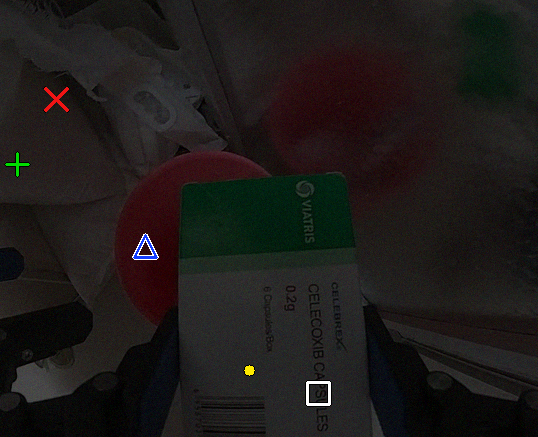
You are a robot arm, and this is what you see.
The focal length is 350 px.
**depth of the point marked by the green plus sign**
30.1 cm

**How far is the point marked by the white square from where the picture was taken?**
8.6 cm

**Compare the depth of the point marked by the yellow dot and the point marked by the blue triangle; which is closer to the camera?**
The point marked by the yellow dot

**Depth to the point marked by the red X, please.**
34.5 cm

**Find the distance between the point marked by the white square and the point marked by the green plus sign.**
37.6 cm

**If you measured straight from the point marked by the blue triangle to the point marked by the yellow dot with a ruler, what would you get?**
36.9 cm

